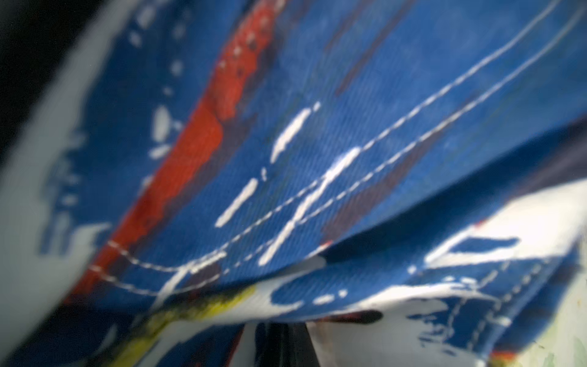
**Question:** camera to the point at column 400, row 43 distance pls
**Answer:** 47 mm

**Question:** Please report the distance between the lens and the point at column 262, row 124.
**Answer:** 51 mm

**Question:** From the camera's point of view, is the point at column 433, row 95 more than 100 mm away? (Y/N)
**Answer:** N

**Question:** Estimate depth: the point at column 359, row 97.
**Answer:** 49 mm

